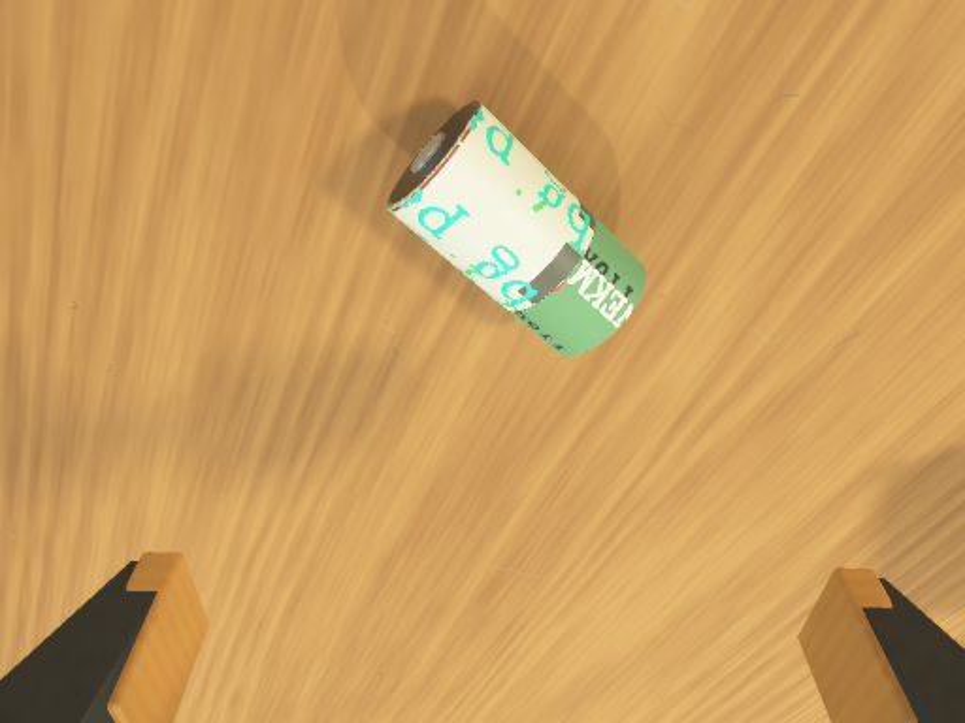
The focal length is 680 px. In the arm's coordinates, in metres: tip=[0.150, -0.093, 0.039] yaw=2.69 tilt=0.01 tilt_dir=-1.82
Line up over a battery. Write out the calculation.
Battery: pixel (519, 232)
Going straight down, the gripper lands at: (499, 282)
Gap right in the image ~ 0.003 m
Gap up in the image ~ 0.031 m
Image right, in the arm's axes = (cos(yaw), sin(yaw)) = (cos(2.69), sin(2.69)) = (-0.900, 0.436)
Image up, in the arm's axes = (-sin(yaw), cos(yaw)) = (-0.436, -0.900)
Move = gap right * image right + gap up * image up = 0.003 * (-0.900, 0.436) + 0.031 * (-0.436, -0.900) = (-0.016, -0.027) m
New position = tip + move = (0.150, -0.093) + (-0.016, -0.027) = (0.134, -0.120) m
Length of the move = sqrt((-0.016)**2 + (-0.027)**2) = 0.031 m
Lined up to begin with (within 0.02 m)? 0.031 >= 0.02, so no
